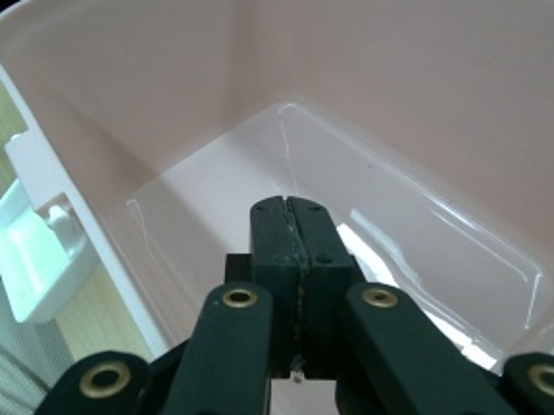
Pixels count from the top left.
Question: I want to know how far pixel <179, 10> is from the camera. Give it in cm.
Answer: 21.7

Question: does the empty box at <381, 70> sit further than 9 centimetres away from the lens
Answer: yes

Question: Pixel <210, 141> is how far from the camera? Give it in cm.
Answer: 28.1

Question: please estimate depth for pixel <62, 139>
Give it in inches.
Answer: 8.0

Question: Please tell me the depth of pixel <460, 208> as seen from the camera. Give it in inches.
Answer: 8.9

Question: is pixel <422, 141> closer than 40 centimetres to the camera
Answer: yes

